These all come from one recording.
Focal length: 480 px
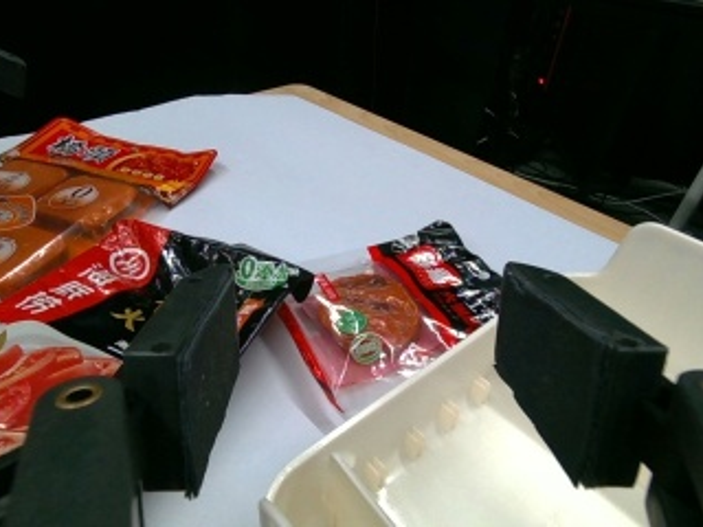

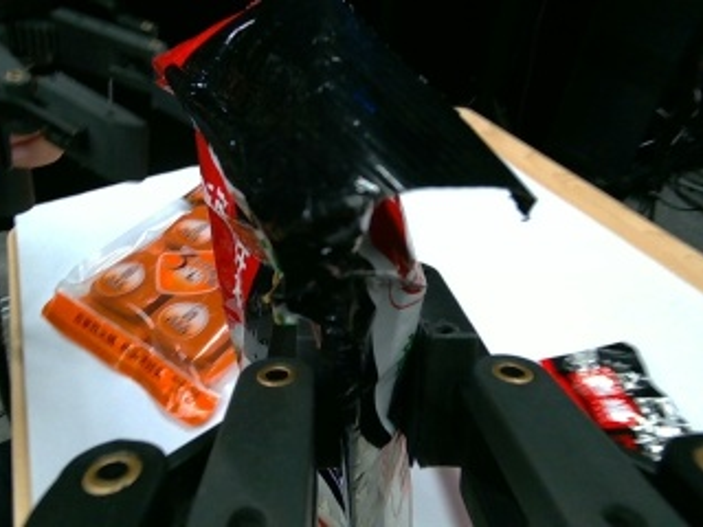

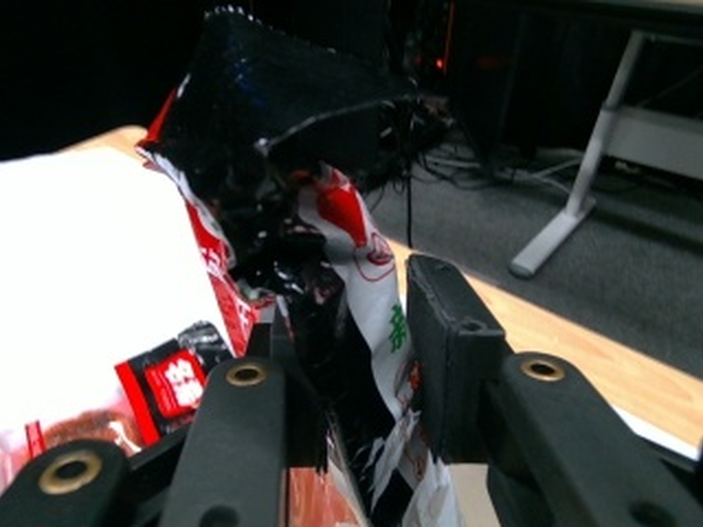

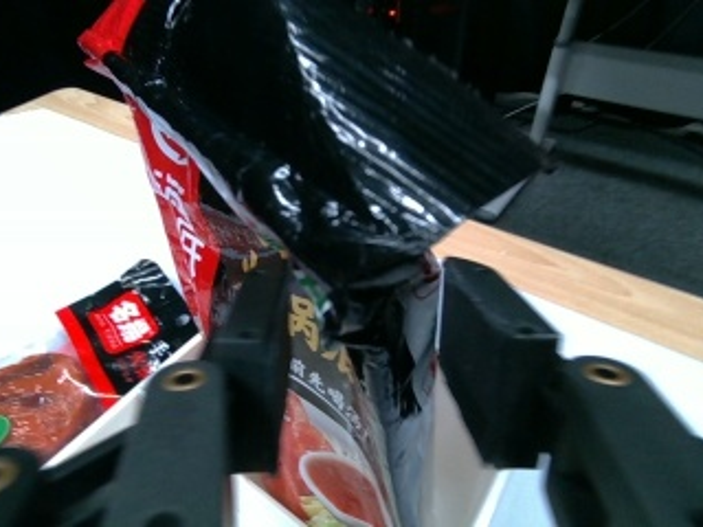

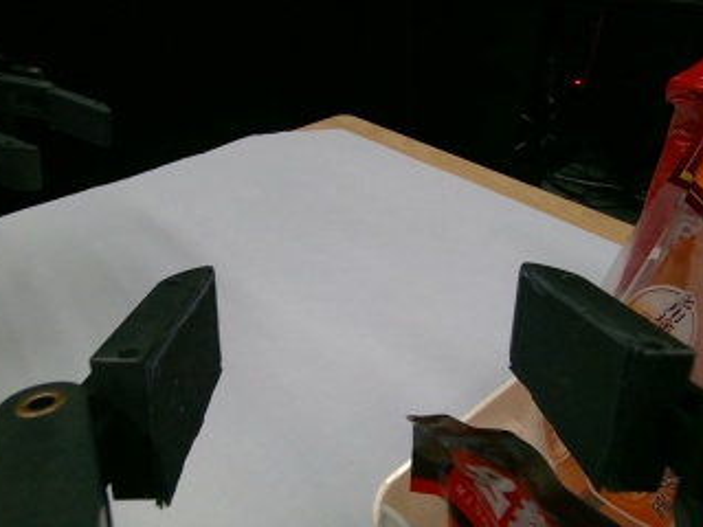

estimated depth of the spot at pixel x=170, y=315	7.6 centimetres
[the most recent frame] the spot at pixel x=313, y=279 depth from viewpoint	40.9 centimetres
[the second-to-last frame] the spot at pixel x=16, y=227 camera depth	36.8 centimetres
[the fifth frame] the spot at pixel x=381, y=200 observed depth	51.3 centimetres
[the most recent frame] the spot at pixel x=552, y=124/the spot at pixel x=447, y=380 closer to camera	The spot at pixel x=447, y=380
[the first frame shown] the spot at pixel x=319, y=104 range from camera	63.0 centimetres
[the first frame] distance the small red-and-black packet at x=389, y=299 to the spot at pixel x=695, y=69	190.3 centimetres
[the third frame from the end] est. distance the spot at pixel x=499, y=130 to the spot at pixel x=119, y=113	114.5 centimetres
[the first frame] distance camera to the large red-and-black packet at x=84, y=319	25.6 centimetres
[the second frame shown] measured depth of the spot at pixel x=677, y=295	40.6 centimetres
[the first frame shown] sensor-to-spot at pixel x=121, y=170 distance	41.8 centimetres
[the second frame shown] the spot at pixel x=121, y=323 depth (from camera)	34.2 centimetres
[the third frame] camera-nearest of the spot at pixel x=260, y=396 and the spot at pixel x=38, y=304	The spot at pixel x=260, y=396
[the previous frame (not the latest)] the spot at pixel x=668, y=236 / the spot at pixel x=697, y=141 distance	60.0 centimetres
